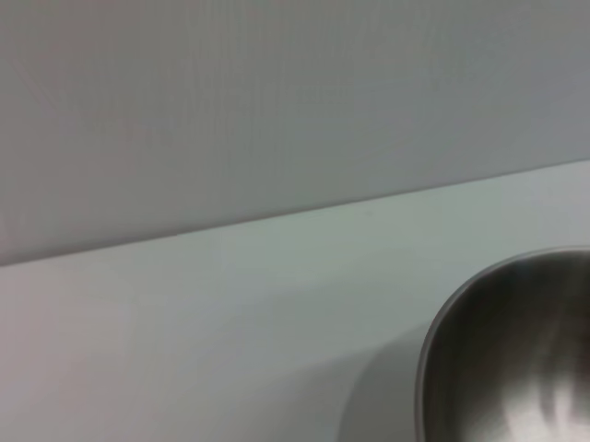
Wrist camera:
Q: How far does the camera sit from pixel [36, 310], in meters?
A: 0.353 m
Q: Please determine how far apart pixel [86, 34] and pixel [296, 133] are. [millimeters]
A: 144 mm
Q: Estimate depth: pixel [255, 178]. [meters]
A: 0.385 m
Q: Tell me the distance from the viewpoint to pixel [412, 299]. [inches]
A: 14.9 in
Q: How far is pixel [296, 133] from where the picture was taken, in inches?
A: 14.5 in
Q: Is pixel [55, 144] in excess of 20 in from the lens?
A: nope
